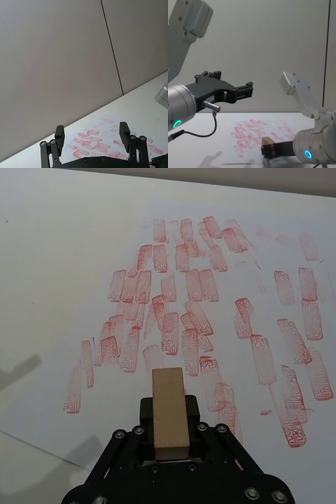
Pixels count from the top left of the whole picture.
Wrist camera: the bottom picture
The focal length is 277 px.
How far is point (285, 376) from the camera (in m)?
0.190
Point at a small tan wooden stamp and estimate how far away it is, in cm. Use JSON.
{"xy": [169, 400], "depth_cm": 15.7}
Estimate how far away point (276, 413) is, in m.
0.180
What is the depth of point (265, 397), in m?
0.186
